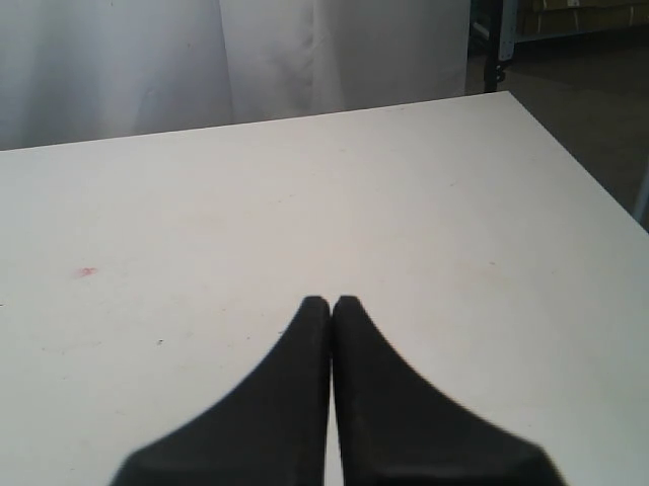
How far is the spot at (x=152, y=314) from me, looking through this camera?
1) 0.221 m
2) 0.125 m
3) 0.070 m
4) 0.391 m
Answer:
4
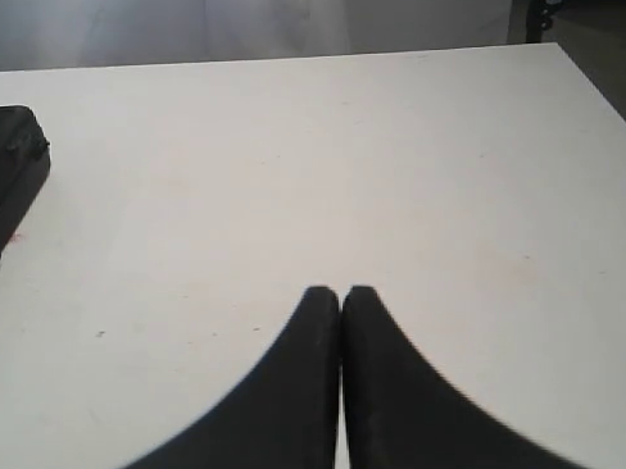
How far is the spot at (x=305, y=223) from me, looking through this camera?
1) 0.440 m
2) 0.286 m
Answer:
1
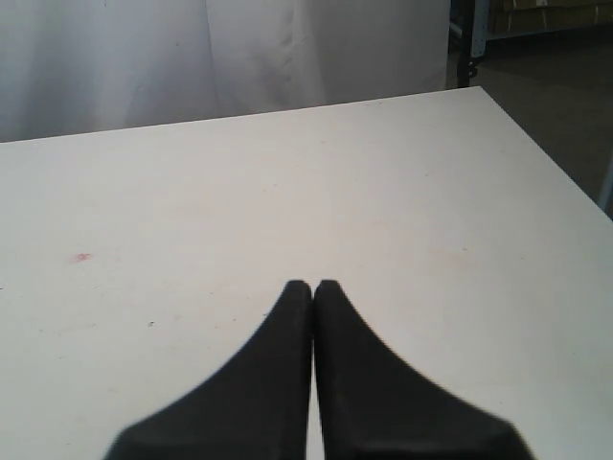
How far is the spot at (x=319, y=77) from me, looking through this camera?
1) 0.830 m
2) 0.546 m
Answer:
1
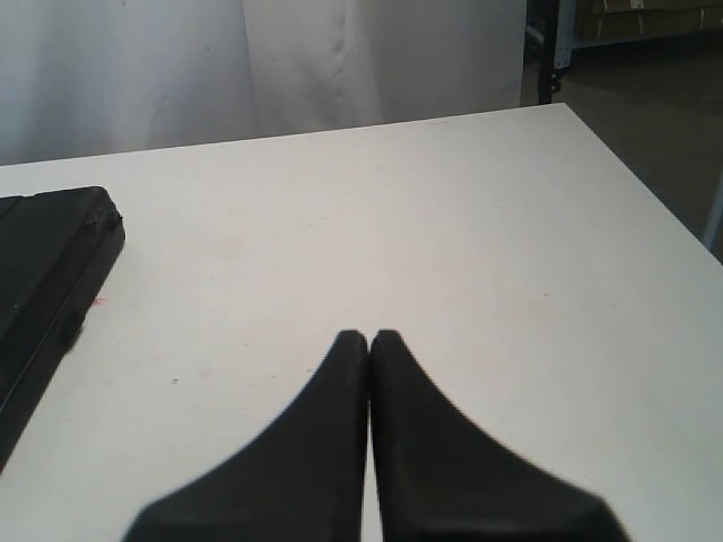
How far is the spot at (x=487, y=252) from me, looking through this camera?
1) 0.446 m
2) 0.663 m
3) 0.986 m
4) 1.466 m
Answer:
1
